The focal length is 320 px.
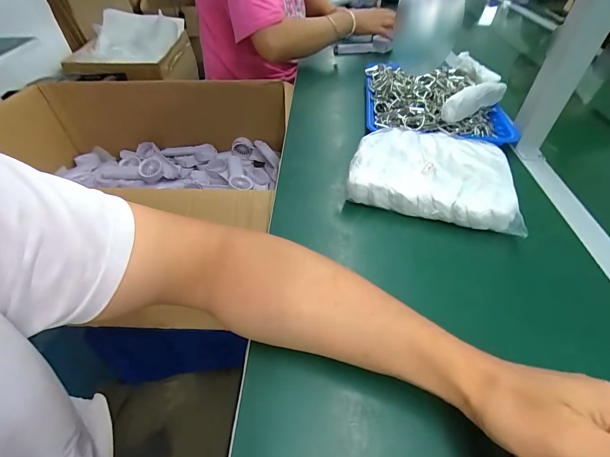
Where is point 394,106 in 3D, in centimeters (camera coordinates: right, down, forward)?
(16.6, -22.8, 59.1)

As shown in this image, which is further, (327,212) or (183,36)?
(183,36)

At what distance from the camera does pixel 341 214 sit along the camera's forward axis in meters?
0.446

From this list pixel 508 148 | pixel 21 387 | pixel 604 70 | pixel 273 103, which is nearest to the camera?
pixel 21 387

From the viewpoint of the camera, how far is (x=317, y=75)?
2.575 ft

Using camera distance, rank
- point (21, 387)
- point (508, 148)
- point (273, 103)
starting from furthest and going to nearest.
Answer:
1. point (273, 103)
2. point (508, 148)
3. point (21, 387)

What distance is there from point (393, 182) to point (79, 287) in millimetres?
354

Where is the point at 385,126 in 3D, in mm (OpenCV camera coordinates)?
(137, -174, 542)

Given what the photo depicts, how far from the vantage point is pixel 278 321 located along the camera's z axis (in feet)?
0.905

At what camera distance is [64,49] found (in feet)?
4.759

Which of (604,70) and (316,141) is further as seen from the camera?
(604,70)

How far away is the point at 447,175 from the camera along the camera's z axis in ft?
1.416

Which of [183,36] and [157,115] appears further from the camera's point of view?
[183,36]

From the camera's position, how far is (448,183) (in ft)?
1.380

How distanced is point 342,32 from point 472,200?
616mm

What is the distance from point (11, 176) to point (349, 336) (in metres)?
0.256

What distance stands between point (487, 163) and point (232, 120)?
67.1cm

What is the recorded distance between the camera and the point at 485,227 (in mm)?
401

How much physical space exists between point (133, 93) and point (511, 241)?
921 millimetres

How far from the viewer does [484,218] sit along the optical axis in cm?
38.7

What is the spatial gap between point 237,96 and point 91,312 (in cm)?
70.3

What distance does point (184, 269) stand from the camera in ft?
0.930

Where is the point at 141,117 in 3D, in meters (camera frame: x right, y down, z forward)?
(-0.467, -0.318, 0.907)
